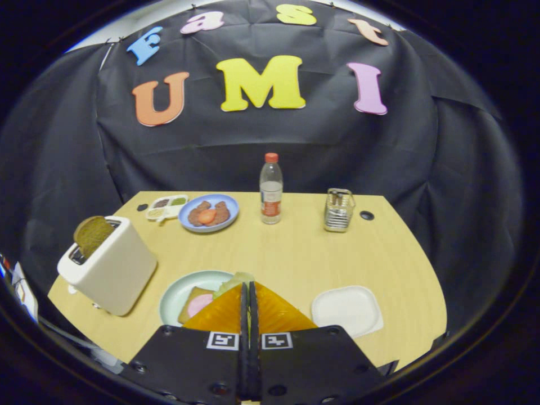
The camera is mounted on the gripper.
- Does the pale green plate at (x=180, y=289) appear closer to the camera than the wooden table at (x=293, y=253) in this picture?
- Yes
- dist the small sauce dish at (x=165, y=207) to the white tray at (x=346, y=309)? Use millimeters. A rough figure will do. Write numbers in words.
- Six hundred ninety millimetres
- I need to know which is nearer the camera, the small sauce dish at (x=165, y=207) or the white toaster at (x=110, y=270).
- The white toaster
